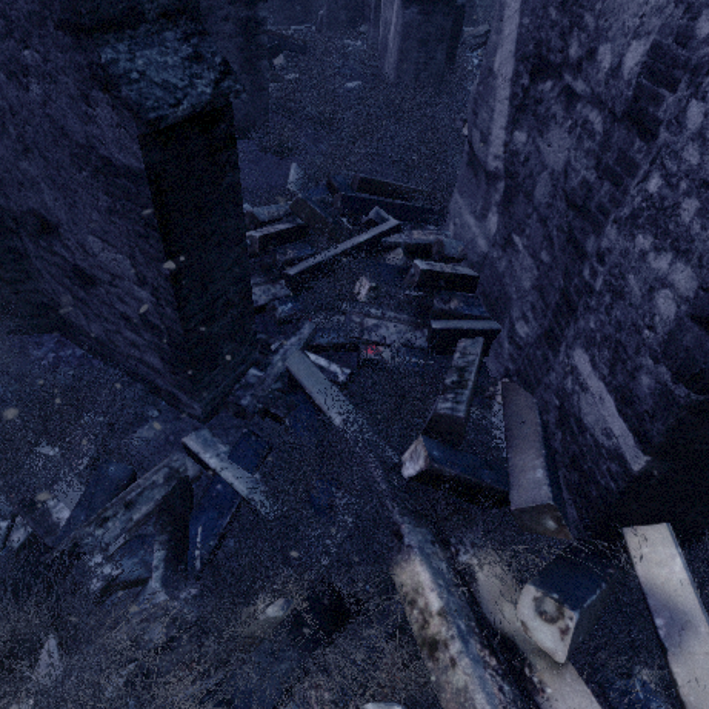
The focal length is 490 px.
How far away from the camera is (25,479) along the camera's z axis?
108 inches

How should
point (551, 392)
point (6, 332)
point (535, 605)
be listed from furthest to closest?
point (6, 332), point (551, 392), point (535, 605)

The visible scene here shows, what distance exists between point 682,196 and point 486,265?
6.88 ft

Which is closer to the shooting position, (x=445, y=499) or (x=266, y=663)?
(x=266, y=663)

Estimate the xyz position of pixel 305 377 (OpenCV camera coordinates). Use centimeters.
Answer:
(-38, 16, 362)

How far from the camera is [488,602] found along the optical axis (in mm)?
2520

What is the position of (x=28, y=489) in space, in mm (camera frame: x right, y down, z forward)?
(-1788, 735, 2579)

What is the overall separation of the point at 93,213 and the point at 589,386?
111 inches

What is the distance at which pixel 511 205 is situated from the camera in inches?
145

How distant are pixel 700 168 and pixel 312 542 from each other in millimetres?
2435

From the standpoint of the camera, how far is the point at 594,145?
2649mm

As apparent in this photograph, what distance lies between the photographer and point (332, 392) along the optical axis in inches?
140

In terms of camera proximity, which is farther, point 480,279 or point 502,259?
point 480,279

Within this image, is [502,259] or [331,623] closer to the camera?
[331,623]

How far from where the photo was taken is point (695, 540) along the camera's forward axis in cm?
287

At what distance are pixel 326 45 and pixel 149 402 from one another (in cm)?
989

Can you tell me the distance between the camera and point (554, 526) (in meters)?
2.56

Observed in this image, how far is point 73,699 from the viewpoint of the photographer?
2.09 m

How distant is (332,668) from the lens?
233 centimetres

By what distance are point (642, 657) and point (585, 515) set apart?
0.63 metres

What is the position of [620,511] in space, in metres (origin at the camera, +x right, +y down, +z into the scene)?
(1.29, 0.76, 2.65)

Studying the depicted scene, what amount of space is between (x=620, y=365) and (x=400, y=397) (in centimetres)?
146

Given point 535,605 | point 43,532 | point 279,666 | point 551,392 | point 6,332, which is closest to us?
point 535,605
